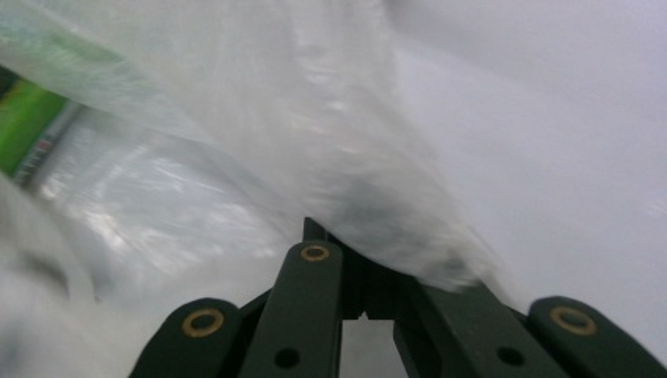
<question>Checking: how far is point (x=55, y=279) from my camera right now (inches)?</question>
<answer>I'd say 3.9 in.</answer>
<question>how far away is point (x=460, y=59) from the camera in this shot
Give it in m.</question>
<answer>Around 0.125 m.</answer>
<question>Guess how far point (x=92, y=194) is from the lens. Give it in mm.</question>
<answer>About 108 mm from the camera.</answer>
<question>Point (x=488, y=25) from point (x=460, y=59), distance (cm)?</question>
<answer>~1.8 cm</answer>
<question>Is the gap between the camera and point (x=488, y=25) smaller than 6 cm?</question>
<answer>No.</answer>
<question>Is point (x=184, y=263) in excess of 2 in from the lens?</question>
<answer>Yes.</answer>
